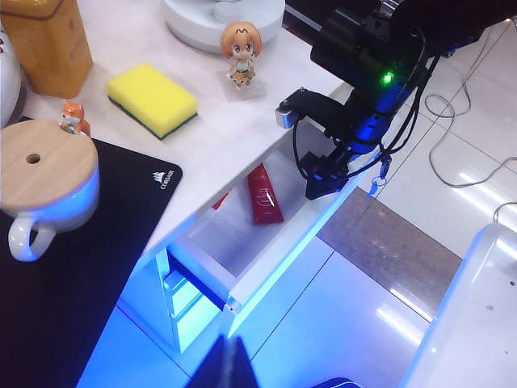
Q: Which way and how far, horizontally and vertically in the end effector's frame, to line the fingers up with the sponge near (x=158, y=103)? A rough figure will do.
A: left 13 centimeters and down 5 centimeters
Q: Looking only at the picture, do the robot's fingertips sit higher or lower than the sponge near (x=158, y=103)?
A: lower
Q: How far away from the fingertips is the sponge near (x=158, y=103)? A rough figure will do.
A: 43 centimeters
